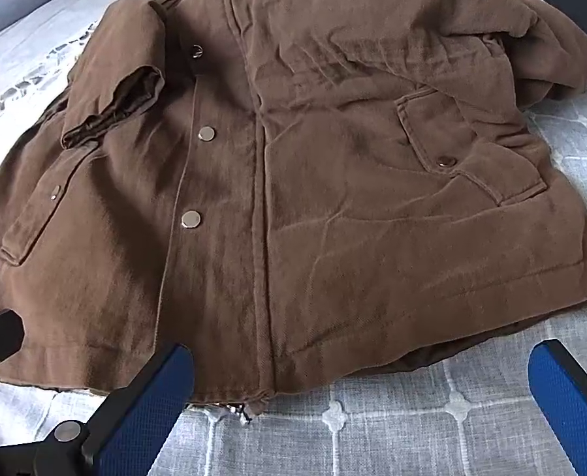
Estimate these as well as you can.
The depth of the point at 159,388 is 0.10 m.
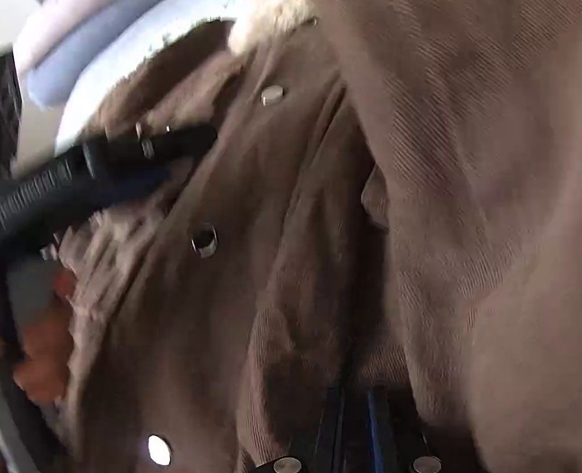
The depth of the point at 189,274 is 0.18 m.
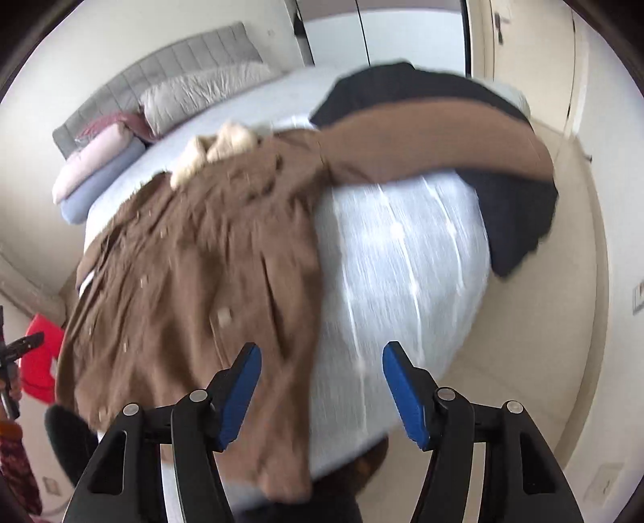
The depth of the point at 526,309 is 0.58 m.
